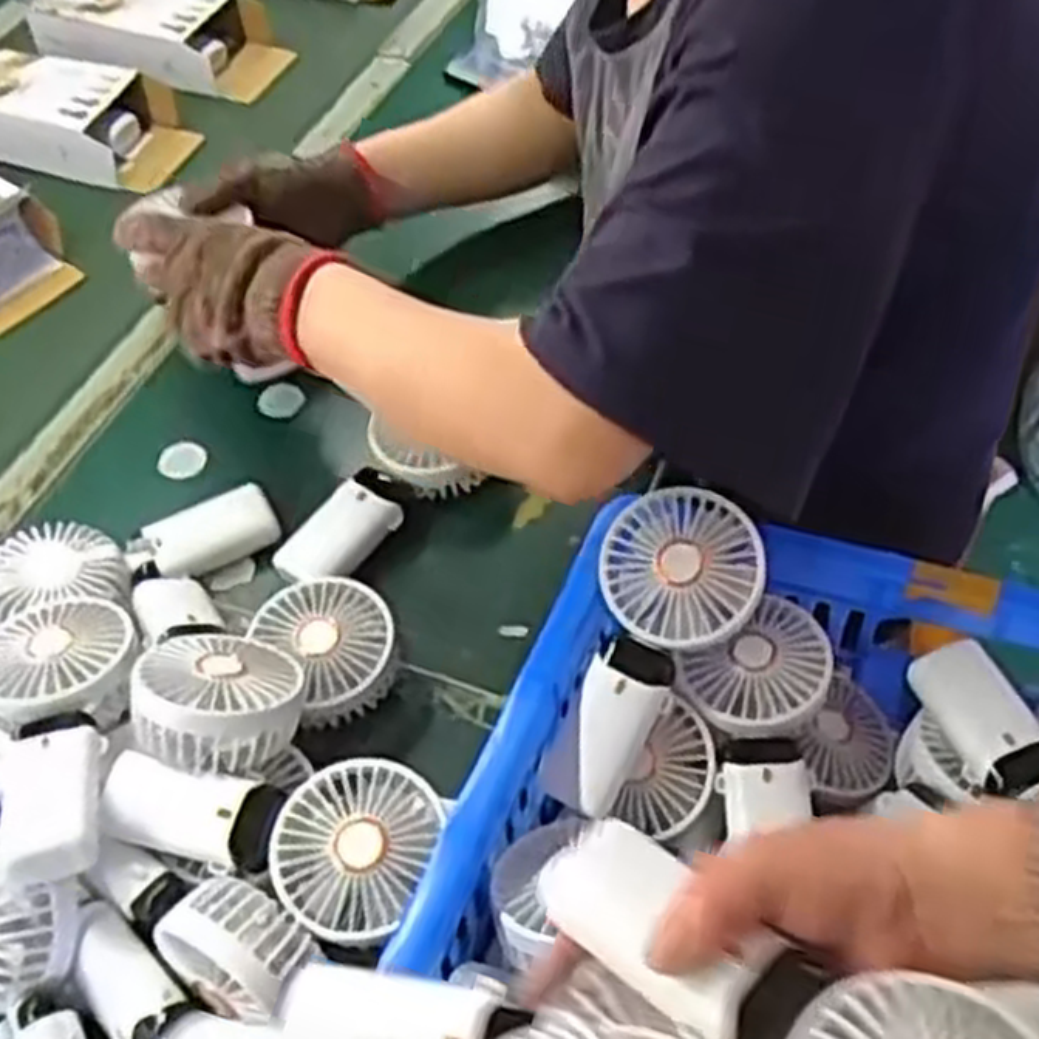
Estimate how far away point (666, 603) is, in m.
0.621
